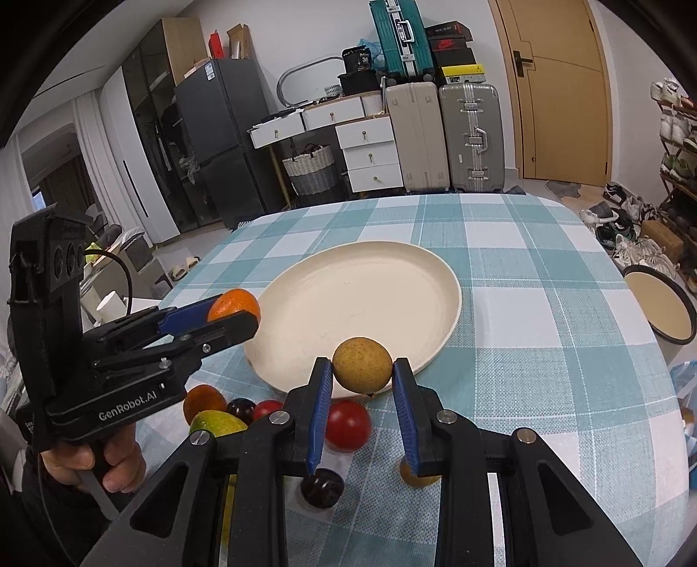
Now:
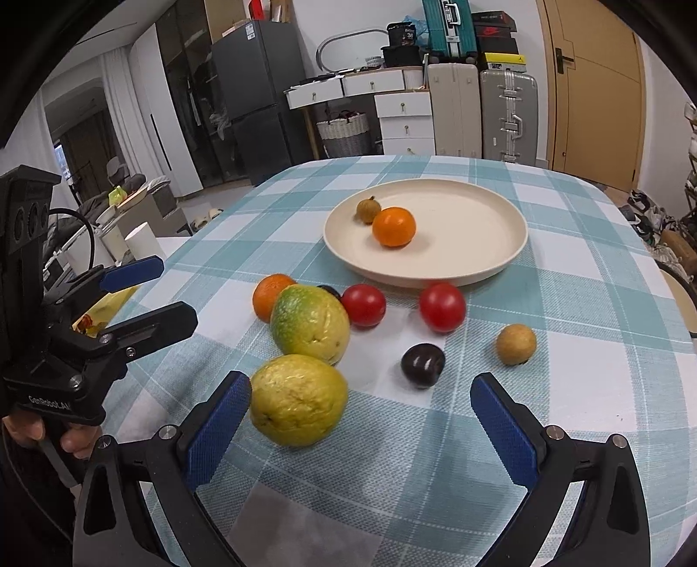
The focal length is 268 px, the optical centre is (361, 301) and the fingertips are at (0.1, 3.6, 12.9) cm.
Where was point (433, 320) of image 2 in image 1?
[335, 442]
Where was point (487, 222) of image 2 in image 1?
[422, 292]
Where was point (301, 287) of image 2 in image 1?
[206, 413]
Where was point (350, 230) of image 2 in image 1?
[280, 316]
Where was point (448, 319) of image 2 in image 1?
[352, 439]
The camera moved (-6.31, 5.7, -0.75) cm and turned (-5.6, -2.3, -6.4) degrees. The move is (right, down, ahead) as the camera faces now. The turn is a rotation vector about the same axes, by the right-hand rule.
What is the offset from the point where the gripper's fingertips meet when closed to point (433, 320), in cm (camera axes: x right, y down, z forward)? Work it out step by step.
Match in image 1: (335, 442)
Lens distortion: large, but it has little effect on this depth
Corrected for the turn = (335, 442) rotated by (5.6, 2.3, 6.4) degrees = (333, 407)
Shift in x = 333 - 433 = -100 px
Pixels from centre = 333 - 361 = -28 px
Depth = (focal length * move right - pixels from centre * move ahead) / shift = (268 * (-6.31) - (-28) * (-0.75)) / (-100) = (-1691.08 - 21) / (-100) = -1712.08 / (-100) = 17.1 cm
Right of the camera ≈ 4.8 cm
Down from the camera ≈ 1.2 cm
Offset = (right, down, depth) - fingertips = (4.8, 1.2, 17.1) - (0.1, 3.6, 12.9) = (4.7, -2.4, 4.2) cm
Between the fingers? no
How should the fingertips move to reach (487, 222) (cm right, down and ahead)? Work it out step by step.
Match in image 1: (422, 292)
Lens distortion: too large to triangulate
Depth by eye ≈ 25.0 cm
Right of the camera ≈ 13.3 cm
Down from the camera ≈ -8.3 cm
Offset = (right, down, depth) - fingertips = (13.3, -8.3, 25.0) - (0.1, 3.6, 12.9) = (13.2, -11.9, 12.1) cm
Between the fingers? no
